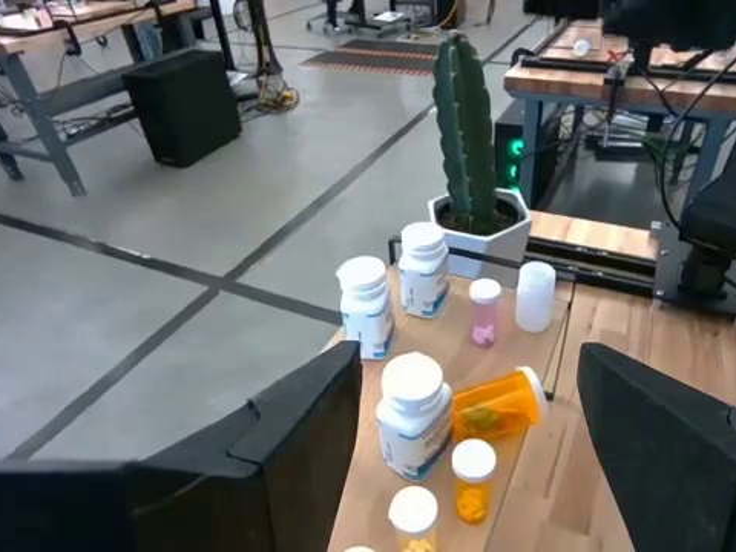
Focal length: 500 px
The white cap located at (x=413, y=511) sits 199 millimetres from the gripper's fingertips.
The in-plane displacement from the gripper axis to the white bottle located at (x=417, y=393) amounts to 22 millimetres left and 118 millimetres down.
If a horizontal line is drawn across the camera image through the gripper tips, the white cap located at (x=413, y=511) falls below it.
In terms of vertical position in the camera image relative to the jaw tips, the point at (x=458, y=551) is further down.
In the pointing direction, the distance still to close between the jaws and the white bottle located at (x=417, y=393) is 173 millimetres.
